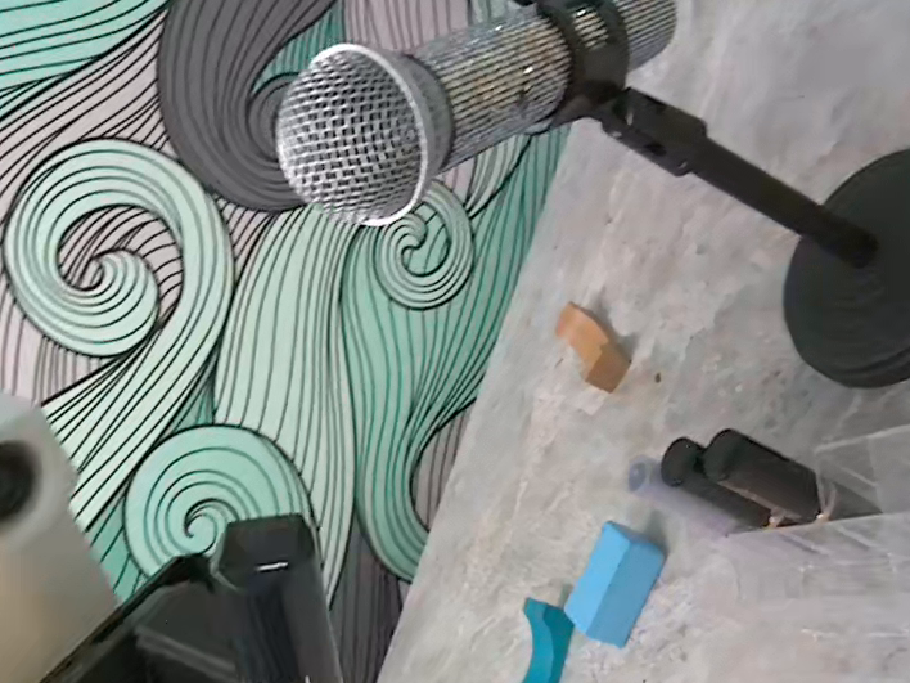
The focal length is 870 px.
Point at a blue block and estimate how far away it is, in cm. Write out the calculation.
Pixel: (621, 574)
Opposite edges: (589, 636), (638, 534)
Size in pixels = sqrt((638 - 589)^2 + (636 - 534)^2) = 113 px
Real size ≈ 6.0 cm
Distance from the camera = focal length * real size / size in pixels = 870 * 6.0 / 113 = 46.2 cm
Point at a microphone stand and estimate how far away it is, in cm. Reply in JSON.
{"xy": [904, 252], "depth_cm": 38.2}
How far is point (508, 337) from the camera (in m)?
0.727
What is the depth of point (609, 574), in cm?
47.0
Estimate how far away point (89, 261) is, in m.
0.671
